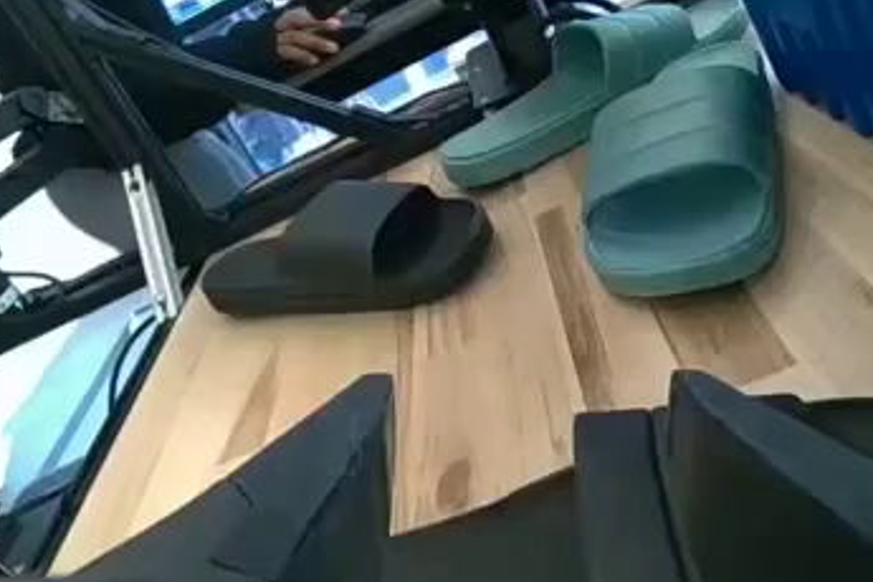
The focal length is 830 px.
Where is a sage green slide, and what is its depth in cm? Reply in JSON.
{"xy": [681, 203], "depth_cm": 41.0}
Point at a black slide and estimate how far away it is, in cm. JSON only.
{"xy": [383, 246], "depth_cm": 53.3}
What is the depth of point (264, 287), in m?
0.58
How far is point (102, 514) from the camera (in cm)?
47.9
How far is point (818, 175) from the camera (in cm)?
43.4
